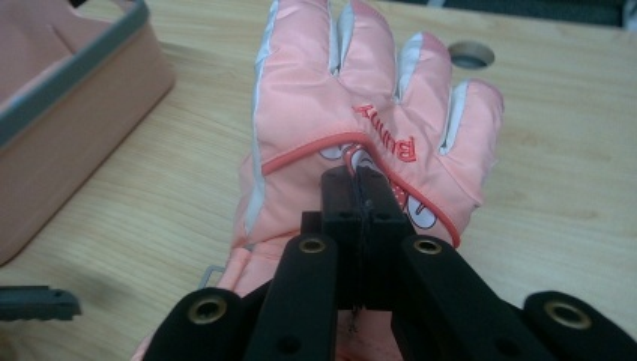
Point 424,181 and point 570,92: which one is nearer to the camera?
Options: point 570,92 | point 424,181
point 424,181
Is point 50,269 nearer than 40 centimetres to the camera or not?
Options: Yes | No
Yes
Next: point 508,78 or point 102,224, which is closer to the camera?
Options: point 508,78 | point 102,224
point 102,224
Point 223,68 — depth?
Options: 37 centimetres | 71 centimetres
37 centimetres
